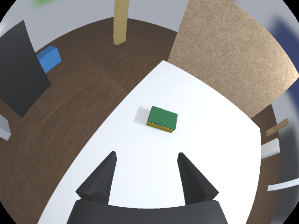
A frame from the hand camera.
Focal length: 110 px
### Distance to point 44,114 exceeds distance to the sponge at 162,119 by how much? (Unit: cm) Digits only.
71.3

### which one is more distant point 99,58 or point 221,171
point 99,58

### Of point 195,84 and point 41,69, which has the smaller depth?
point 195,84

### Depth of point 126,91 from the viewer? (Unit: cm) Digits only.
147.6

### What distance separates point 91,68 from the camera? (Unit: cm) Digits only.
160.0

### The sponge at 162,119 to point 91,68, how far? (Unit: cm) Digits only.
182.6

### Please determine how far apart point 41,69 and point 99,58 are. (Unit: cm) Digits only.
112.9

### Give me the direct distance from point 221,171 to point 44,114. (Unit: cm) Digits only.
194.0

